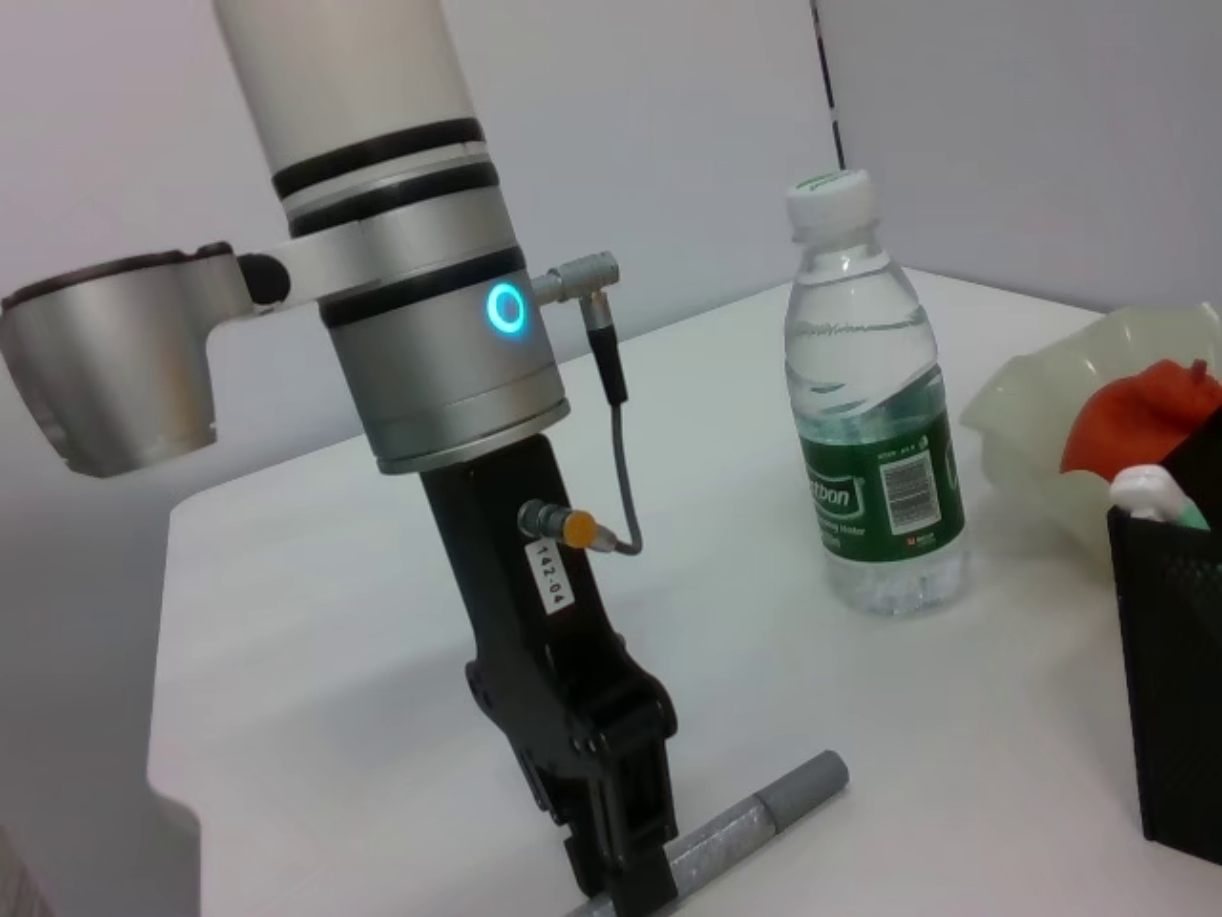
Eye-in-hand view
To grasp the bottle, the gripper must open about 60 mm.
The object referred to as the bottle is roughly 180 mm long.
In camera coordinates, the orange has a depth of 477 mm.
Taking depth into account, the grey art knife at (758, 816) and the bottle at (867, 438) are 151 mm apart.
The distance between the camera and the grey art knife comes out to 380 mm.
